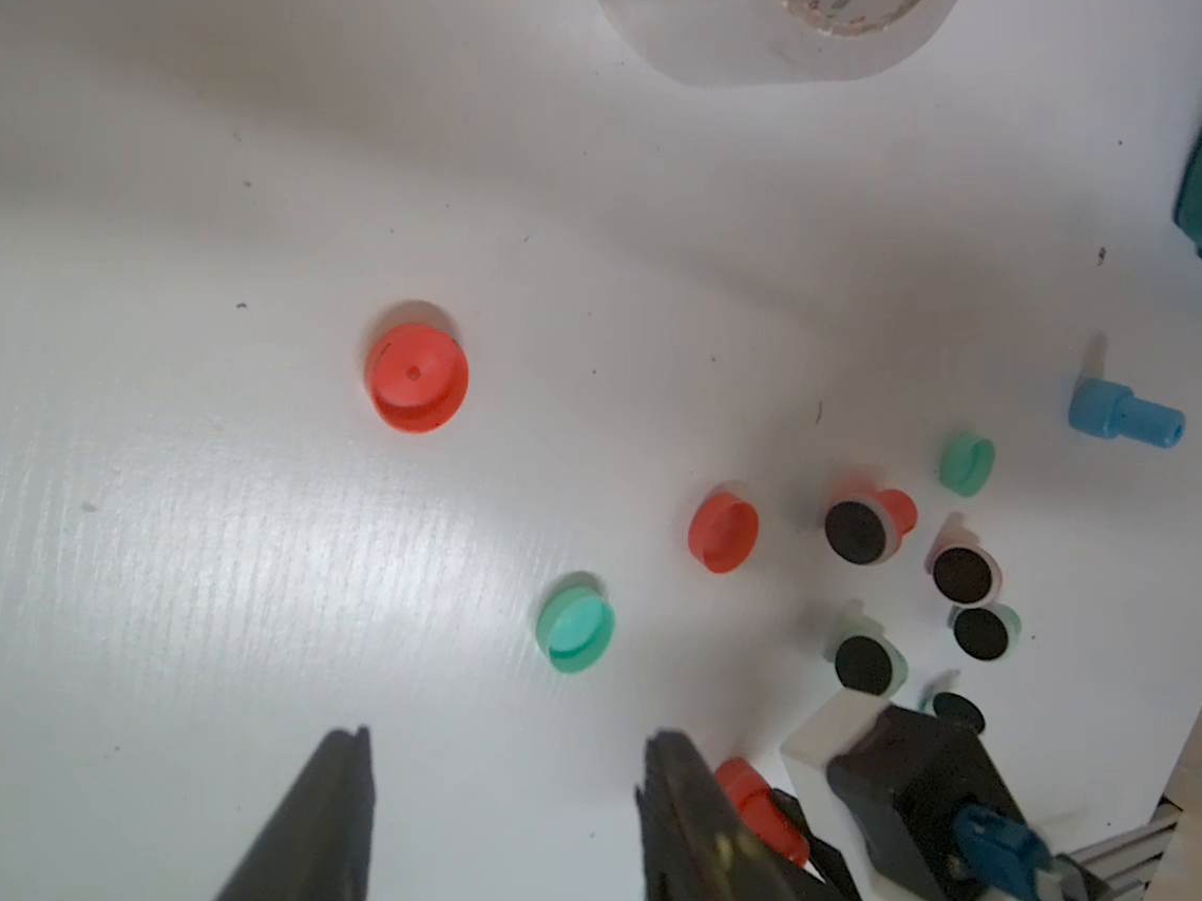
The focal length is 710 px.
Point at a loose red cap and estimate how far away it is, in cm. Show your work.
Pixel: (417, 380)
Edge pixels: (397, 324), (438, 428)
Apparent size = √((438 - 397)² + (428 - 324)²) = 112 px
True size ≈ 2.8 cm
Depth = focal length × true size / apparent size = 710 × 2.8 / 112 = 17.7 cm
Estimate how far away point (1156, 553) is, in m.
0.45
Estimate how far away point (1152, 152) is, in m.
0.32
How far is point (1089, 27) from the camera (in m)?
0.28
